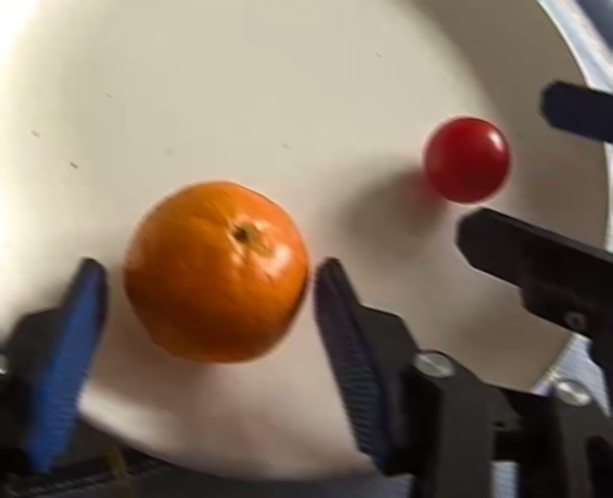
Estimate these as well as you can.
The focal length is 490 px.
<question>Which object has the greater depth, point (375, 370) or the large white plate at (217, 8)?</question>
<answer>The large white plate at (217, 8) is further.</answer>
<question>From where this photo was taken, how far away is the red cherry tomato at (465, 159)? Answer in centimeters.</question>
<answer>15.5 centimeters.</answer>
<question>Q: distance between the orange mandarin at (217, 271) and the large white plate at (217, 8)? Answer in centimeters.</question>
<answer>Just about 13.0 centimeters.</answer>
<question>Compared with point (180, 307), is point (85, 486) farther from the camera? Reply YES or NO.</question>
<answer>YES</answer>
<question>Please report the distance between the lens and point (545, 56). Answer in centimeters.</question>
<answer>19.2 centimeters.</answer>
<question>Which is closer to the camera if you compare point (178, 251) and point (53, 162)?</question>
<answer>Point (178, 251) is in front.</answer>
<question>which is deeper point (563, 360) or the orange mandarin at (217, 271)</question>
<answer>Probably point (563, 360).</answer>
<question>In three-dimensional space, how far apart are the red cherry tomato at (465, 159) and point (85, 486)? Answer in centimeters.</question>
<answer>That's roughly 15.7 centimeters.</answer>
